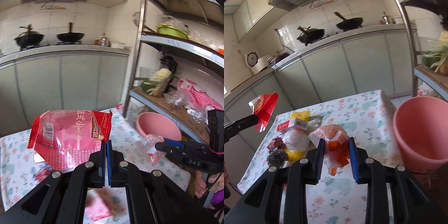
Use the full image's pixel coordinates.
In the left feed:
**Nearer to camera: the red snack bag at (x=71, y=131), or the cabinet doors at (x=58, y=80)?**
Closer: the red snack bag

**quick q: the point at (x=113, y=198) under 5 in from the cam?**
No

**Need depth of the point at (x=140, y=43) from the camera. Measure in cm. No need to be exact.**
Maybe 56 cm.

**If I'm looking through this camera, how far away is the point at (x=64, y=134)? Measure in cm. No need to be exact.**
13 cm from the camera.

